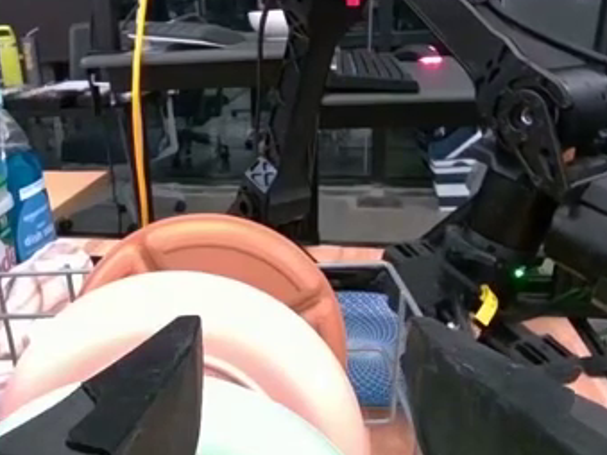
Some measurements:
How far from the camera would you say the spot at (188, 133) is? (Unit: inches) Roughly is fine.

Maybe 141 in.

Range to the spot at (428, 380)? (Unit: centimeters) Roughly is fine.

Approximately 9 cm.

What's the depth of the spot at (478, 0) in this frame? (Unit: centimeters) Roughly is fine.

Around 46 cm.

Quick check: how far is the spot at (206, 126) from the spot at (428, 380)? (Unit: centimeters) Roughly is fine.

Around 360 cm.

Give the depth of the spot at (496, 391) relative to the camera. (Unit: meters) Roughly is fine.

Its depth is about 0.08 m.

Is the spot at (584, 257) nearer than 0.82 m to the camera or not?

yes

